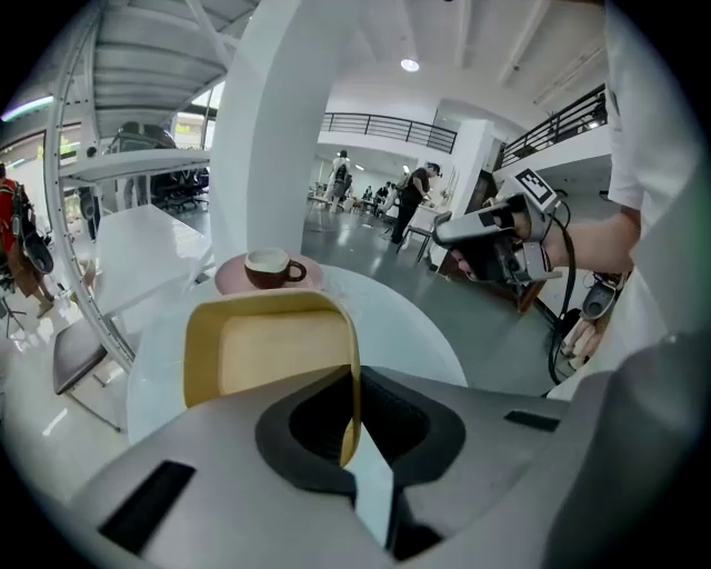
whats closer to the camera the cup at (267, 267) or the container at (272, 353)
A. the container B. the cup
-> A.
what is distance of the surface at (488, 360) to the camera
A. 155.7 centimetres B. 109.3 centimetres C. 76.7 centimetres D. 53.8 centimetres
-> B.
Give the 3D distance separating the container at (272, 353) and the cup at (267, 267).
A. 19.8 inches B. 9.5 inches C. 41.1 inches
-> B.
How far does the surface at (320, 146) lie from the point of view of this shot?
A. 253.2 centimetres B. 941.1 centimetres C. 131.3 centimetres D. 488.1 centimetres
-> D.
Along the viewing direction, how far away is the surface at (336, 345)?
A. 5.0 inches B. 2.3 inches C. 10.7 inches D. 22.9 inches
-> A.
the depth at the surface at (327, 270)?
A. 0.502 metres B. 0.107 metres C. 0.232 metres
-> A.
